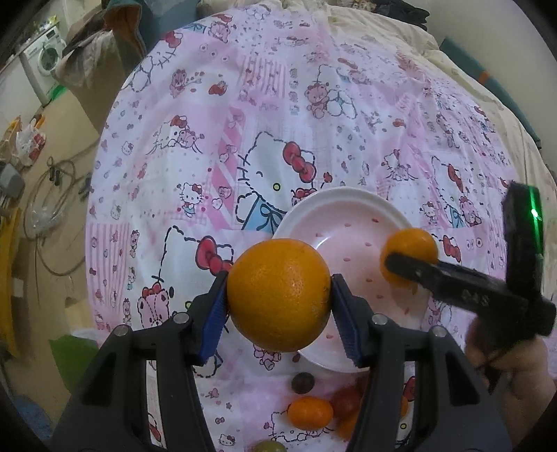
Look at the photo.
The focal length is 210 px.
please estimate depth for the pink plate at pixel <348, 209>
around 239 millimeters
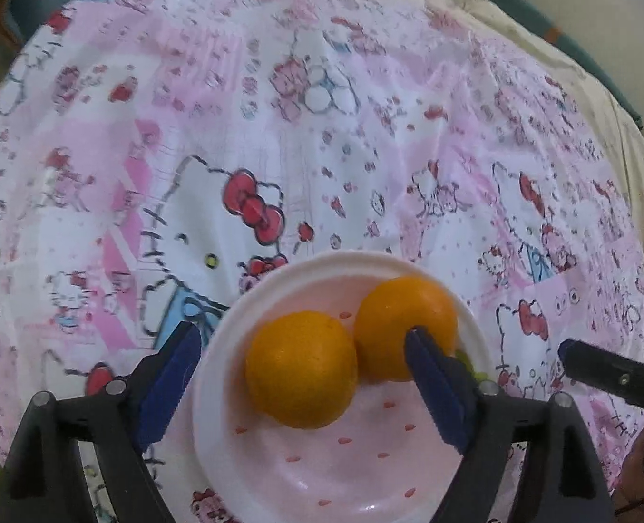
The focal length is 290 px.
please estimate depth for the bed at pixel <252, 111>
around 220 millimeters
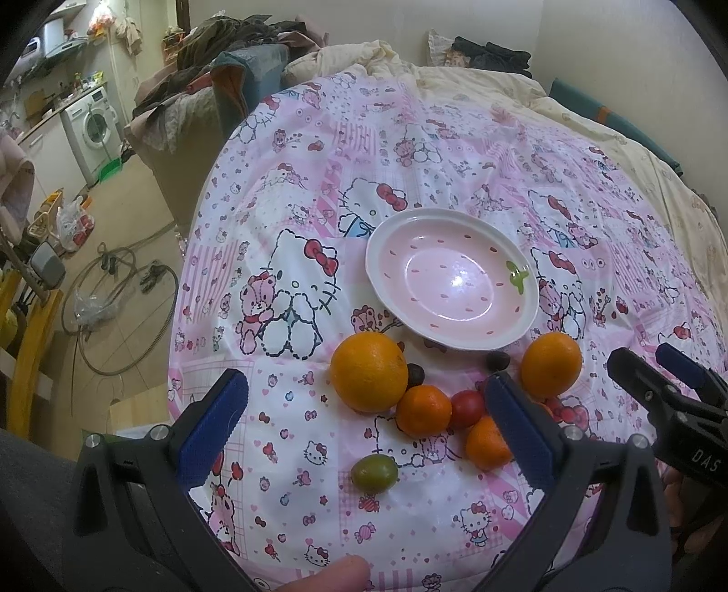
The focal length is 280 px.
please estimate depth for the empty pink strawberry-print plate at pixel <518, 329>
around 244 millimeters
